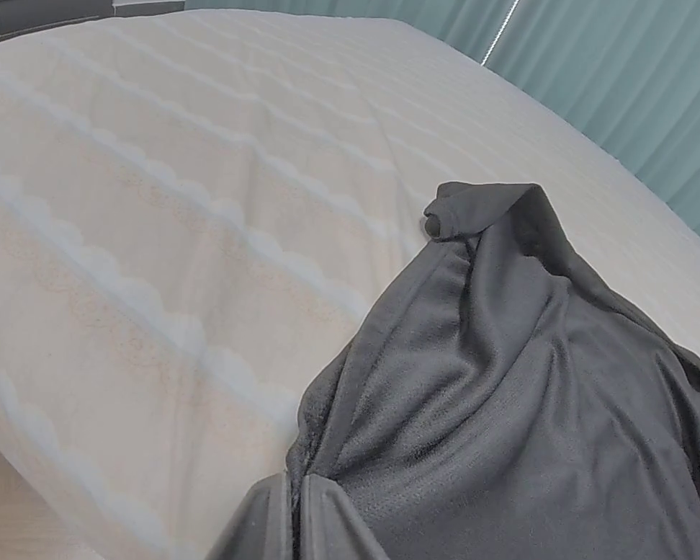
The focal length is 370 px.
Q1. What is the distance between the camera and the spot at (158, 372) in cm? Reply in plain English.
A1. Maybe 14.2 centimetres.

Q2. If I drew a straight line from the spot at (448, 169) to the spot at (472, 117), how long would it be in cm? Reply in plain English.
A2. Looks like 25.9 centimetres.

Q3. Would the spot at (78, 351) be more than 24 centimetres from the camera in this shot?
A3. nope

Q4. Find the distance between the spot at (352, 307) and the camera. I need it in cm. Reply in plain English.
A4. Approximately 20.8 centimetres.

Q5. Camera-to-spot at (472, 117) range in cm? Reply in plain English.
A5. Depth: 57.4 centimetres.

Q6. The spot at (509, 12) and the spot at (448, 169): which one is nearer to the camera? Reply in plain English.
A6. Should be the spot at (448, 169).

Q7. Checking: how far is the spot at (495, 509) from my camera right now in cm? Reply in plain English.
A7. The camera is 14.9 centimetres from the spot at (495, 509).

